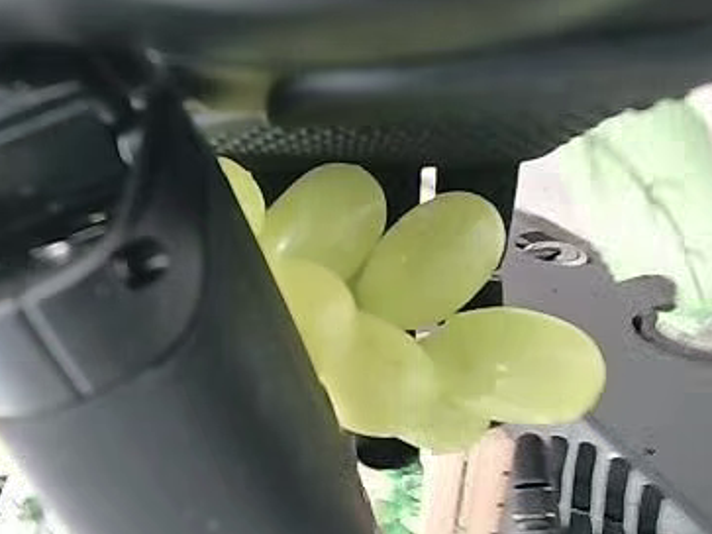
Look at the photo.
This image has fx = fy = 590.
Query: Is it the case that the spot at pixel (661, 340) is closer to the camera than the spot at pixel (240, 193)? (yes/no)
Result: No
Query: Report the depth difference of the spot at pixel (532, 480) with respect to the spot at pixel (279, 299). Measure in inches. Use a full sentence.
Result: Depth-wise, the spot at pixel (532, 480) exceeds the spot at pixel (279, 299) by 15 inches.
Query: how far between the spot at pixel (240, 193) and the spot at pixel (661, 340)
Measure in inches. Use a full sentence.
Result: The Euclidean distance from the spot at pixel (240, 193) to the spot at pixel (661, 340) measures 38 inches.
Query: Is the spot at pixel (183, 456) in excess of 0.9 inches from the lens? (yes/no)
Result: Yes
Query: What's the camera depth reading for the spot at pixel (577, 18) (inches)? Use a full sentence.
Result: The estimated depth of the spot at pixel (577, 18) from the camera is 2 inches.
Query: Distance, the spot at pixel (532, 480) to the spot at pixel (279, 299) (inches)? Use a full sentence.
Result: The Euclidean distance from the spot at pixel (532, 480) to the spot at pixel (279, 299) measures 17 inches.
